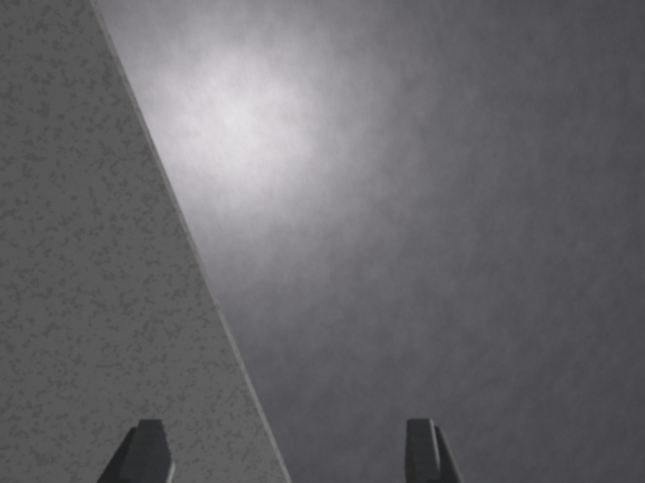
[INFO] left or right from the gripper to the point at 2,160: Left.
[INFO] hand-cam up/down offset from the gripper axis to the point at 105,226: 0.9 cm up.
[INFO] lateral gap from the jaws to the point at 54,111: 6.9 cm to the left.
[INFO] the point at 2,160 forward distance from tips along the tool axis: 6.5 cm.
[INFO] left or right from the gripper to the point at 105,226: Left.
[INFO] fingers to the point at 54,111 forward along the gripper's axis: 7.6 cm.
